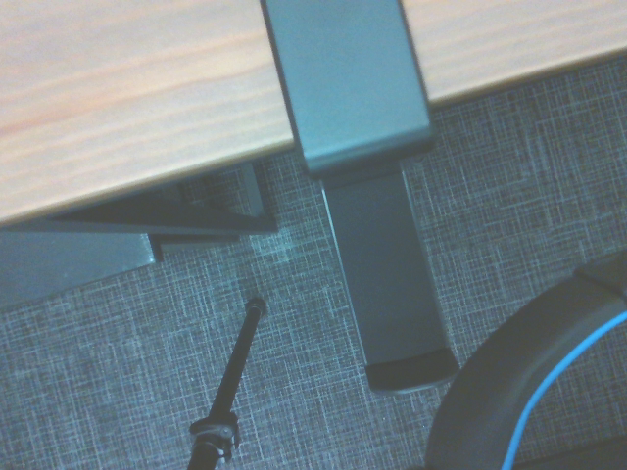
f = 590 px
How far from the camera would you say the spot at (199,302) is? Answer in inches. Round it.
about 35 inches

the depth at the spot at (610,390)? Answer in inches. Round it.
about 33 inches

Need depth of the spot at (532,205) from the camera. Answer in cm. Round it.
about 84 centimetres

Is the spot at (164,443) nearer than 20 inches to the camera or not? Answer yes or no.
no

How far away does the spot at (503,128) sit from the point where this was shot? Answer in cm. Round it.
about 84 centimetres

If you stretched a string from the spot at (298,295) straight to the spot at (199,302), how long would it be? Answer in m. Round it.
about 0.15 metres

